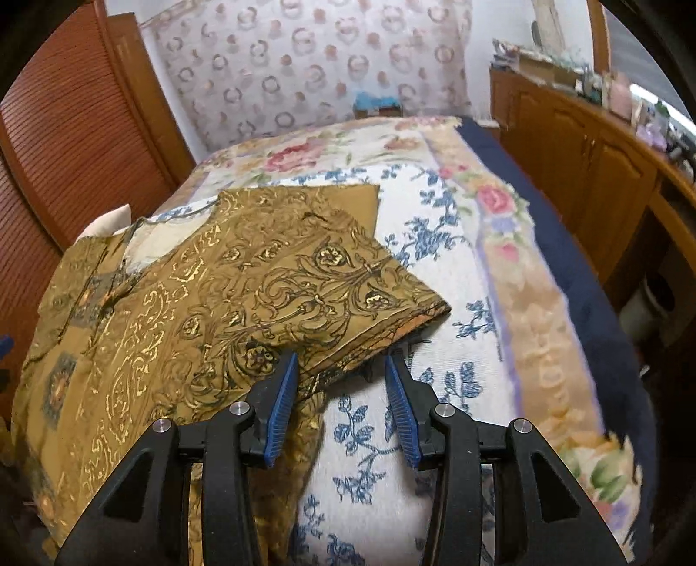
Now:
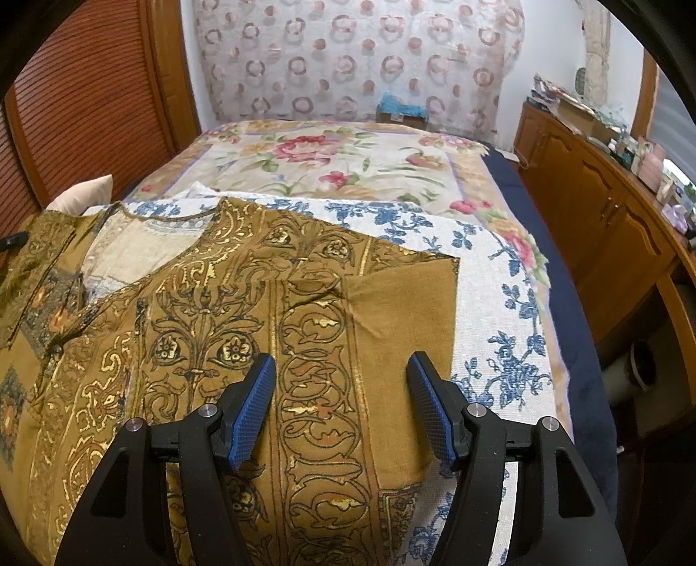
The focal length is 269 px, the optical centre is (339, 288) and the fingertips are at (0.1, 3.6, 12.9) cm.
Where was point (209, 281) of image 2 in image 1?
[217, 235]
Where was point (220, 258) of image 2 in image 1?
[223, 221]
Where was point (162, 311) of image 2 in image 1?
[189, 261]
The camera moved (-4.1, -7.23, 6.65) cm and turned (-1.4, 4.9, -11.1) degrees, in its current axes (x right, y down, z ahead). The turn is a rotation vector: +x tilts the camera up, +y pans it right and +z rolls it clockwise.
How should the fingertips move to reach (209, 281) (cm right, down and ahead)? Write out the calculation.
In image 1: (217, 235)
Lens distortion: too large to triangulate
Estimated depth ~ 14.9 cm
Right of the camera ~ -7.9 cm
Down from the camera ~ -0.4 cm
Offset = (right, down, depth) - fingertips = (-7.9, -0.4, 14.9) - (0.1, 3.6, 12.9) = (-8.0, -4.0, 2.0) cm
Between the fingers? no
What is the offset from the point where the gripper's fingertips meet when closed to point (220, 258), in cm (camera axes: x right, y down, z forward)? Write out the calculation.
In image 1: (223, 221)
Lens distortion: too large to triangulate
Estimated depth ~ 16.1 cm
Right of the camera ~ -7.7 cm
Down from the camera ~ -1.9 cm
Offset = (right, down, depth) - fingertips = (-7.7, -1.9, 16.1) - (0.1, 3.6, 12.9) = (-7.8, -5.5, 3.2) cm
Between the fingers? no
